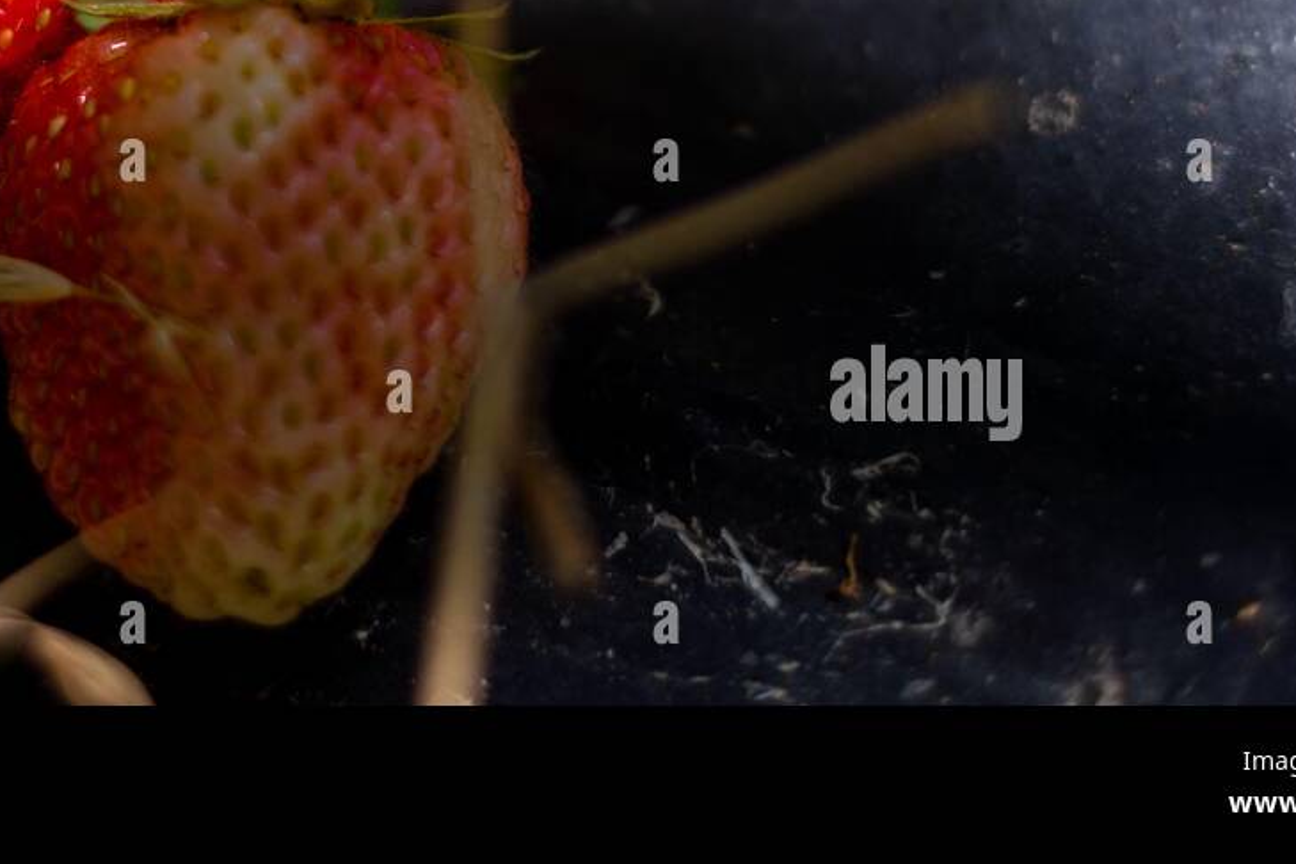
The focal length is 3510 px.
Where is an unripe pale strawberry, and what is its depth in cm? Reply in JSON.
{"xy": [249, 287], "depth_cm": 18.1}
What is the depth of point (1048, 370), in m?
0.20
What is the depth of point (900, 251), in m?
0.20
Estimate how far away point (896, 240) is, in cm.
20.5
